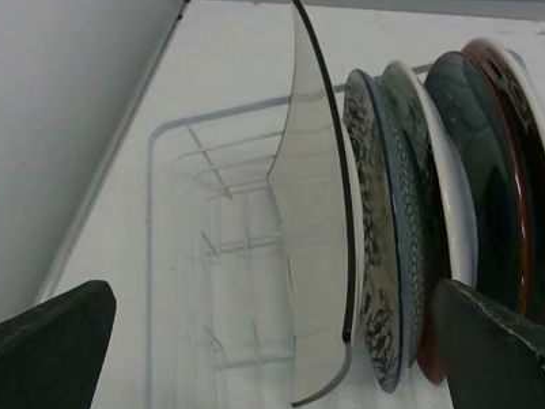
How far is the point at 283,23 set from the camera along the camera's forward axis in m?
0.629

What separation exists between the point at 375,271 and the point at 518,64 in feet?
0.433

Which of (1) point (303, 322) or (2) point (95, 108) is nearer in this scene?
(1) point (303, 322)

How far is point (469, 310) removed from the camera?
0.385 feet

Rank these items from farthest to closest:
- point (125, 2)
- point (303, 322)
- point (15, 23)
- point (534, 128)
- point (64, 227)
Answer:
point (125, 2) > point (64, 227) > point (15, 23) > point (303, 322) > point (534, 128)

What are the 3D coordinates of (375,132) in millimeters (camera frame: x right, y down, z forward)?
(55, -38, 281)

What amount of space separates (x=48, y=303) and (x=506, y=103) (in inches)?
9.25

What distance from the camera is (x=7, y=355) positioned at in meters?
0.095

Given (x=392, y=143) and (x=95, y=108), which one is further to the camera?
(x=95, y=108)

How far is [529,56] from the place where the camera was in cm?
52.6

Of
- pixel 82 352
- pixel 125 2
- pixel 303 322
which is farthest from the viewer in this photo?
pixel 125 2

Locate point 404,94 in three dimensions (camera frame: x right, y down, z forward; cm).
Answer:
(7.2, -6.0, 29.1)

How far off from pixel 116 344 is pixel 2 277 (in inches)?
6.85

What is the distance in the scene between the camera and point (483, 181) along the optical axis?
27.1cm

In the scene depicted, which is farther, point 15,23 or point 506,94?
point 15,23

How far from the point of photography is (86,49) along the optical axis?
0.652 meters

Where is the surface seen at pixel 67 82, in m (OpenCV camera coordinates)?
(-0.238, -0.141, 0.631)

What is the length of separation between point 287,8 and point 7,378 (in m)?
0.607

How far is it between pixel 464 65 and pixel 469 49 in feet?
0.079

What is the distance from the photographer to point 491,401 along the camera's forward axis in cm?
10.4

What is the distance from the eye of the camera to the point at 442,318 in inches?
5.50

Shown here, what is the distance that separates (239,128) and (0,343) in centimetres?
48.7

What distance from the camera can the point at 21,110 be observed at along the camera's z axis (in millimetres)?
577
